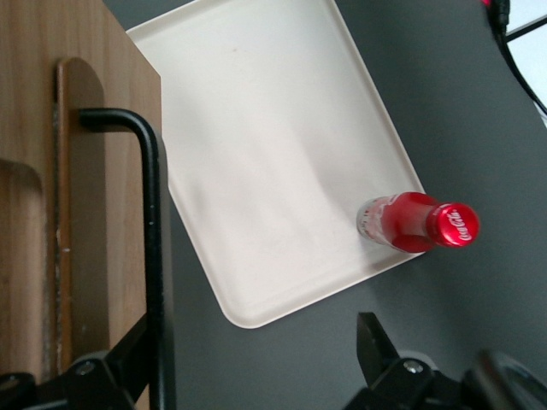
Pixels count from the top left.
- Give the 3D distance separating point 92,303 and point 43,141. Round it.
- approximately 7 centimetres
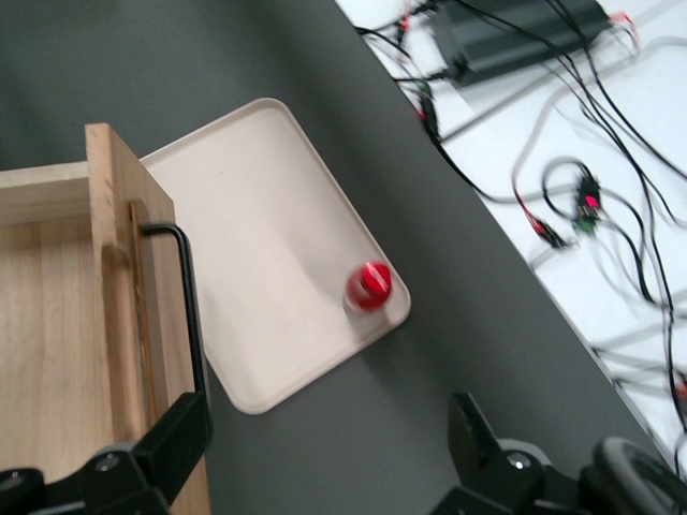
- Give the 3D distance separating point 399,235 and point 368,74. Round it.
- approximately 26 centimetres
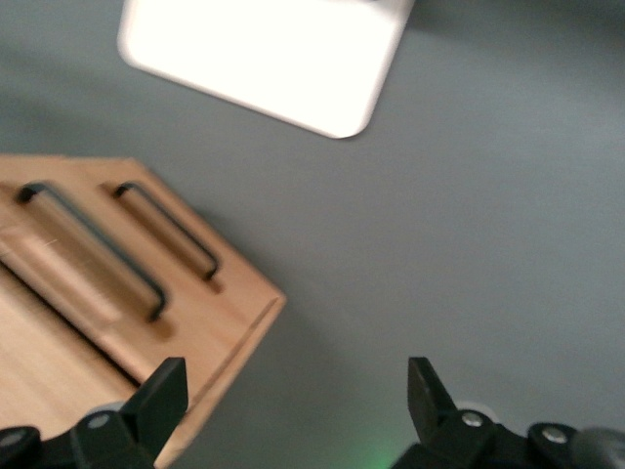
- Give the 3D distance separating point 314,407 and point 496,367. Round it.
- approximately 31 centimetres
